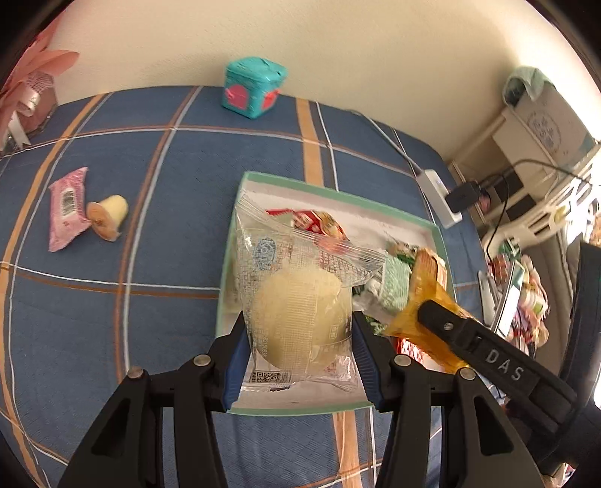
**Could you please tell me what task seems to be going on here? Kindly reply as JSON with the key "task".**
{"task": "moving packaged food items into or out of a tray with robot grippers"}

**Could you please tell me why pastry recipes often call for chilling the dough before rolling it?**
To keep the fat firm

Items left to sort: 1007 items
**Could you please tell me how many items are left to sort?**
There are 1007 items left to sort.

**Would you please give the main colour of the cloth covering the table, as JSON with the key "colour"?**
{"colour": "blue"}

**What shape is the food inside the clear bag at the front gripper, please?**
Rounded, like an oval

**Depth check: is the spot at 201,264 in front of the teal toy box at 254,86 from the camera's point of view?**
yes

